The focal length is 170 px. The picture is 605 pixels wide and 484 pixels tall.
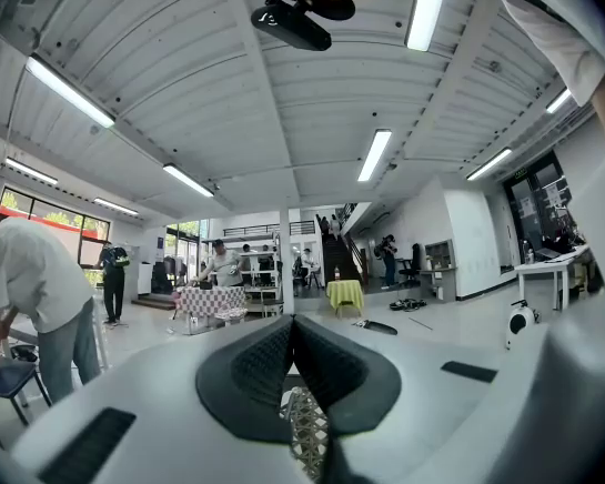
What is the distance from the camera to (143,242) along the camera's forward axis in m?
4.524

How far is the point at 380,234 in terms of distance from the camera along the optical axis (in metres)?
6.254

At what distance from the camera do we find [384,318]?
2824mm

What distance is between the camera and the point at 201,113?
60.86 inches

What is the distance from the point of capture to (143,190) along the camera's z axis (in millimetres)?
2745

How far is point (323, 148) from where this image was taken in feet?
8.243

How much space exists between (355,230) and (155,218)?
24.254 feet

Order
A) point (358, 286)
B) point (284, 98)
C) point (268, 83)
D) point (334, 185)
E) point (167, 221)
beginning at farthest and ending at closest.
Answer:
point (167, 221), point (334, 185), point (358, 286), point (284, 98), point (268, 83)

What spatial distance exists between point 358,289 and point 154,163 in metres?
4.384

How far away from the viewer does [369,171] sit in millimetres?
2497

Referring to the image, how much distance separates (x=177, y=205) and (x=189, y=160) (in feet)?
6.746

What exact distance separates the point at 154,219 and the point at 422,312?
7.598 meters

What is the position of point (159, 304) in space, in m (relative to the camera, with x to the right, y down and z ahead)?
(-4.150, 1.894, 3.784)

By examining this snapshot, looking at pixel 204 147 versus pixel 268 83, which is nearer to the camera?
pixel 268 83

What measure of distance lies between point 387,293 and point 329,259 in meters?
2.828

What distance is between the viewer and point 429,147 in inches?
93.34

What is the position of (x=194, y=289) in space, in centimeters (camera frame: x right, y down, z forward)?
(-164.3, 74.3, 224.1)

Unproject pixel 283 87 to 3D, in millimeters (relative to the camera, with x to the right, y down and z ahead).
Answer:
(-184, -1693, 1407)

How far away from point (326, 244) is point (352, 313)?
352.2 cm

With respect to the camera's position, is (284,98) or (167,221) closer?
(284,98)

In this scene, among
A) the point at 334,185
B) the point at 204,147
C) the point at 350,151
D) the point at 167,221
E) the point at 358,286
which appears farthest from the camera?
the point at 167,221

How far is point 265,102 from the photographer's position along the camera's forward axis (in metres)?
1.383
